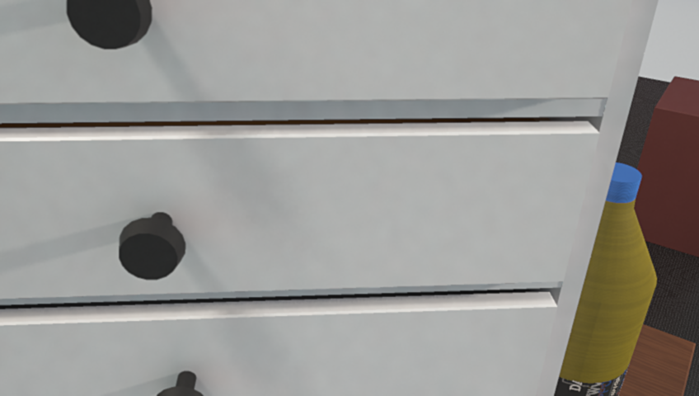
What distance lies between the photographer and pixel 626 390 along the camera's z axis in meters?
0.654

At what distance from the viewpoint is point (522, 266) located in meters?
0.304

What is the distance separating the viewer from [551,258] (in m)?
0.303

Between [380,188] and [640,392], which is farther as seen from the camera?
[640,392]

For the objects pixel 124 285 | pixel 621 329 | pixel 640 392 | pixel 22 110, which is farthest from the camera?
pixel 640 392

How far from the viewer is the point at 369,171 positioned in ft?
0.889

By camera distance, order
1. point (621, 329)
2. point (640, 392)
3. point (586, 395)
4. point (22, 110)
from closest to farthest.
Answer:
point (22, 110) < point (621, 329) < point (586, 395) < point (640, 392)

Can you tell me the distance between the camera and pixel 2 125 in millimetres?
464

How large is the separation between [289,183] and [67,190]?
0.317 ft

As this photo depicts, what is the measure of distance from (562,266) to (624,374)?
22.3 centimetres

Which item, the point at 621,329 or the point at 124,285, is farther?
the point at 621,329

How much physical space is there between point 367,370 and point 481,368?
0.210 feet

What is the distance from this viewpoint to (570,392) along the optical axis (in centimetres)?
46.5

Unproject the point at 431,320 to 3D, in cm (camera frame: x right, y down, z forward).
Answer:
(4.3, 6.4, 31.8)

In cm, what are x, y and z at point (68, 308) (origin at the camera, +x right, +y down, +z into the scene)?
(-14.4, 5.6, 31.0)

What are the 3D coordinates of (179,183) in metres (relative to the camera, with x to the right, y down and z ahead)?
(-0.075, -0.006, 0.267)

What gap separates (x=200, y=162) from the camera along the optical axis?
26.3 cm

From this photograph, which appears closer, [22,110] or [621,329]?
[22,110]

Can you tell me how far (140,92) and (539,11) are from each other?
0.162 meters

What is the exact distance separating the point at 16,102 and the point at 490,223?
8.33 inches

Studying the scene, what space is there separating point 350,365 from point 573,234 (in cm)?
13.5

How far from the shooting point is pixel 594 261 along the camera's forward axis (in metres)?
0.420

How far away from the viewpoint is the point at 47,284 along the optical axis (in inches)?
11.40
